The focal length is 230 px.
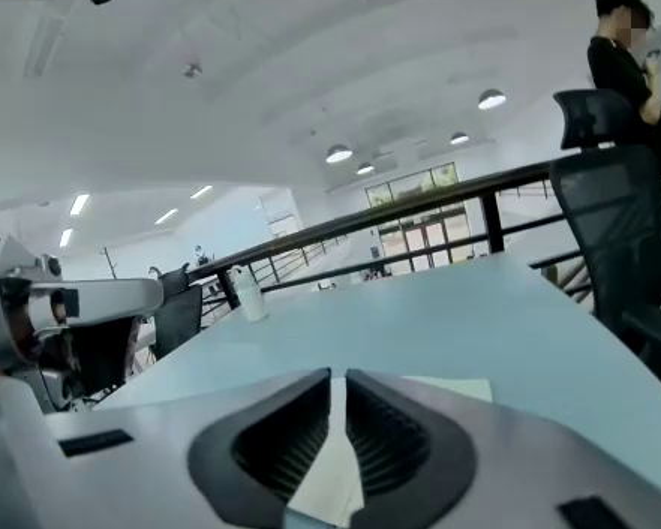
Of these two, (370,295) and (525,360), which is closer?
(525,360)

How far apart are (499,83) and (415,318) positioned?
6253mm

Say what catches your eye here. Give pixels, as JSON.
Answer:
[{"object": "notebook", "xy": [460, 388]}]

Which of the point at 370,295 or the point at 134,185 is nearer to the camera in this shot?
the point at 370,295

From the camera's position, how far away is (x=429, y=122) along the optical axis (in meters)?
5.136

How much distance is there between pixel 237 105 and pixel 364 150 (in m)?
3.881

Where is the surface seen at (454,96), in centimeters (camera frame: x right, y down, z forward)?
(301.4, -409.5, 428.7)

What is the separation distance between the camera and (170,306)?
1.195 metres

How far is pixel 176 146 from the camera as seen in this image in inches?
101.73

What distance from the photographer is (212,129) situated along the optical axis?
3.098 m

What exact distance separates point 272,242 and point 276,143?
4.413 metres

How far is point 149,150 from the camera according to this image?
2.243 meters

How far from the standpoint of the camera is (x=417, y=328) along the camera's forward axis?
457mm

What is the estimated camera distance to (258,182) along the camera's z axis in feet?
13.627

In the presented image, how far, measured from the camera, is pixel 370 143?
234.55 inches

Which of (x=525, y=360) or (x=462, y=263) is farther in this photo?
(x=462, y=263)

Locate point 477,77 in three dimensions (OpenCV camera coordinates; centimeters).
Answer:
(326.0, -418.6, 357.9)

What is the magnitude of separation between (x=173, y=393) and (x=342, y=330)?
1.551 feet
